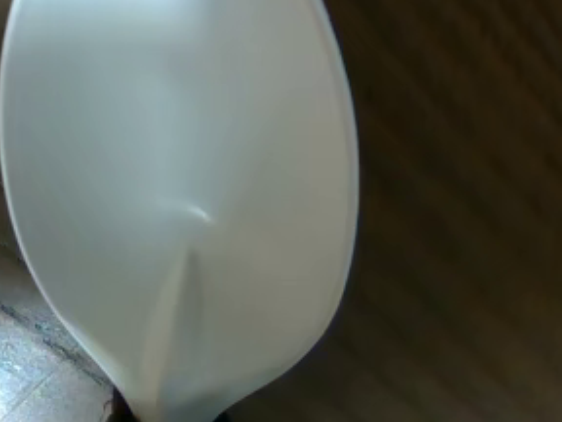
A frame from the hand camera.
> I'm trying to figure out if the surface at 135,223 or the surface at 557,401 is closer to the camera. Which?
the surface at 135,223
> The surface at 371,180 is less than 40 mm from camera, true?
no
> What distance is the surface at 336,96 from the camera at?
74 mm
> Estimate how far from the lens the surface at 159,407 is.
90 mm
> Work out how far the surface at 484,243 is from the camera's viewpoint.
89 mm
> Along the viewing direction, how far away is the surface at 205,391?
90 mm
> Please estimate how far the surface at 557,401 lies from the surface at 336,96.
62 mm
